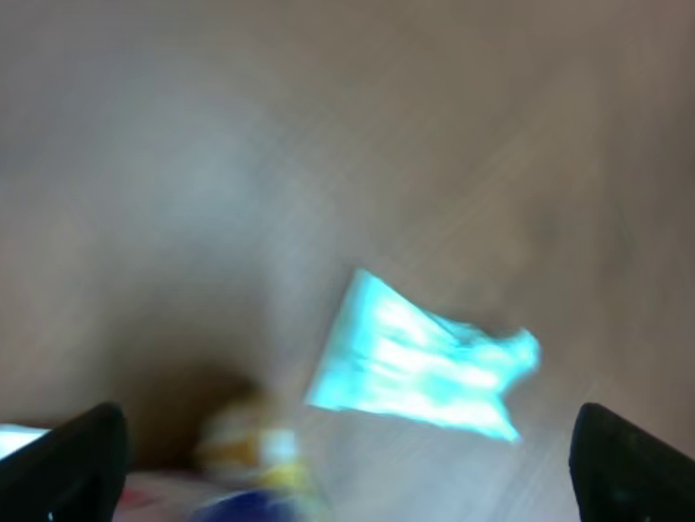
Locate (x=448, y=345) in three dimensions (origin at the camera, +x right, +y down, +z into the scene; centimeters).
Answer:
(6.1, 5.2, 28.8)

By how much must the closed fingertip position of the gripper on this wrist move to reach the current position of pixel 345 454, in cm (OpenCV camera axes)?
(0.1, 8.7, 19.8)

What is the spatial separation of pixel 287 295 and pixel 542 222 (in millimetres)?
186

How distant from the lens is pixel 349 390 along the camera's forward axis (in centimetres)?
27.4

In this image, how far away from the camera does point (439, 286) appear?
0.311 metres

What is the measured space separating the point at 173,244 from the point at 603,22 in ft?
1.128

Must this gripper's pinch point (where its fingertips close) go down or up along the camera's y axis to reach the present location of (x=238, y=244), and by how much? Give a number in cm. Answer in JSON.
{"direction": "up", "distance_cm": 4.4}

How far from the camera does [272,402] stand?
28.1cm

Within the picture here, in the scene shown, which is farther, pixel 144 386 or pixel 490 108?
pixel 490 108

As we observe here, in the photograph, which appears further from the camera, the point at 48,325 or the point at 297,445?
the point at 297,445

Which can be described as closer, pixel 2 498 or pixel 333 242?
pixel 2 498

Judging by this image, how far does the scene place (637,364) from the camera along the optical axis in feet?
1.157

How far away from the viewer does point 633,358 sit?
35.2 cm

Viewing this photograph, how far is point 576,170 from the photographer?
1.116 feet

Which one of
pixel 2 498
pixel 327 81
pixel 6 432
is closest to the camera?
pixel 2 498

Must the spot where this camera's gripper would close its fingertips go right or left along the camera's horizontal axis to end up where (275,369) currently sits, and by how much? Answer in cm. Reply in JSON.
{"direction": "left", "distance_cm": 4.1}

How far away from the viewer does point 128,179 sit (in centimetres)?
26.1

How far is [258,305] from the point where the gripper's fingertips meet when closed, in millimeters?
191

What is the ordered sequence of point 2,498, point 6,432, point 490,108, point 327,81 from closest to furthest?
point 2,498 < point 6,432 < point 327,81 < point 490,108

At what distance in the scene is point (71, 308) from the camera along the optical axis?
0.252 meters

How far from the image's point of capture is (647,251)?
0.356 meters

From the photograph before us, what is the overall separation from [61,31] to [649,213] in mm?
409

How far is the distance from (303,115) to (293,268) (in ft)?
0.309

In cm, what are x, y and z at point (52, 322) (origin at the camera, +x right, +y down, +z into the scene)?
(-15.9, 3.3, 25.0)

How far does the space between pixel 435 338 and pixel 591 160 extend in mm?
183

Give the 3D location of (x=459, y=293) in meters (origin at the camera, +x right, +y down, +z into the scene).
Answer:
(0.075, 0.022, 0.314)

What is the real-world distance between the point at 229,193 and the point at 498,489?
0.871ft
